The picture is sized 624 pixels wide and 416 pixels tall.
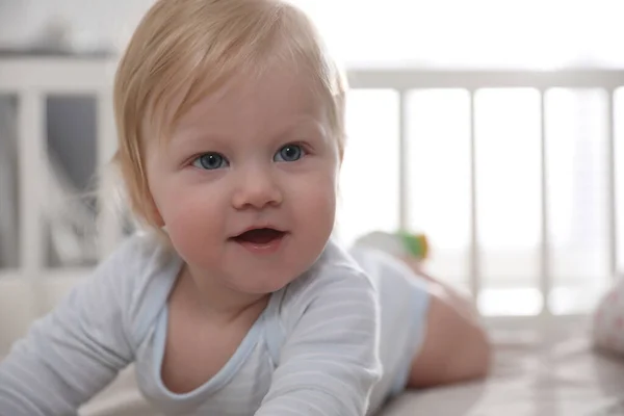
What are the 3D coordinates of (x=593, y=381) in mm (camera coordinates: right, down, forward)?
(343, 211, 1088)

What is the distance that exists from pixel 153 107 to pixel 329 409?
0.88ft

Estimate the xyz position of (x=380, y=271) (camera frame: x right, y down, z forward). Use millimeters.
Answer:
(81, 77, 1067)

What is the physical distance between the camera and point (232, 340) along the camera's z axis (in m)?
0.79

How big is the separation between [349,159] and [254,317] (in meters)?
1.68

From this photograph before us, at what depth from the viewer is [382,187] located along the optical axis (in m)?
2.66

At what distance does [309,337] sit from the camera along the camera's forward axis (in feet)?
2.33

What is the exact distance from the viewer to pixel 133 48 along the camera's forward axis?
72 cm

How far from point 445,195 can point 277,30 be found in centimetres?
206

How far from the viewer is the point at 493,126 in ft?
8.62

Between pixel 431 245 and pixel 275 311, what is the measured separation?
2.29 ft

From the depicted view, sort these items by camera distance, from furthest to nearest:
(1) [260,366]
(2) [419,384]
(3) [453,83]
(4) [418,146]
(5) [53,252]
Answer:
1. (4) [418,146]
2. (5) [53,252]
3. (3) [453,83]
4. (2) [419,384]
5. (1) [260,366]

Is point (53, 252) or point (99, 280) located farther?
point (53, 252)

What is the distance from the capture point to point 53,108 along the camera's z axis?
225 centimetres

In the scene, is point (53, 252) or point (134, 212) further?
point (53, 252)

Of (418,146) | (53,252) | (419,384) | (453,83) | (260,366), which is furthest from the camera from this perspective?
(418,146)

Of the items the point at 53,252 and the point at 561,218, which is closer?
the point at 53,252

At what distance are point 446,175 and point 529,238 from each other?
1.38 ft

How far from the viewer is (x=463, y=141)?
2.60 m

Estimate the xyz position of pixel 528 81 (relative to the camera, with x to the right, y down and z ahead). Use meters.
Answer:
(0.37, -0.22, 1.53)

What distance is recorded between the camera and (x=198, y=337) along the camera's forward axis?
80 cm

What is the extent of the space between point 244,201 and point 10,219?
1736 millimetres

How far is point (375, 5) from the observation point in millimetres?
2422
